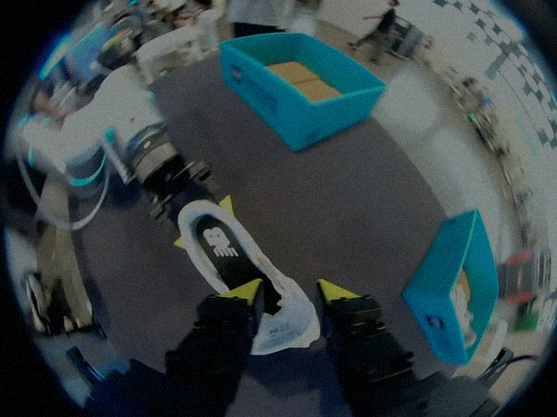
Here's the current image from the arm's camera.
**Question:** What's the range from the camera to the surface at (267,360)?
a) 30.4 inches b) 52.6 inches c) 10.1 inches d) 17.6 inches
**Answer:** c

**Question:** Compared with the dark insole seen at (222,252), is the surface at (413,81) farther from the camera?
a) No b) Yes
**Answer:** b

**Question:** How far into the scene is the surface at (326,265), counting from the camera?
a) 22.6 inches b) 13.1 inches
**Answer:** b

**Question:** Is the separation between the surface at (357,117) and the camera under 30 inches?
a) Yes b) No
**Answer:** a

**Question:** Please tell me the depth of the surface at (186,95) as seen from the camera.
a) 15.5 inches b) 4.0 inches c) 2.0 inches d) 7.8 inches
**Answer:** a

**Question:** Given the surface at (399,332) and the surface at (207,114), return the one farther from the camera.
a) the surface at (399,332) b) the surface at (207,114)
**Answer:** b

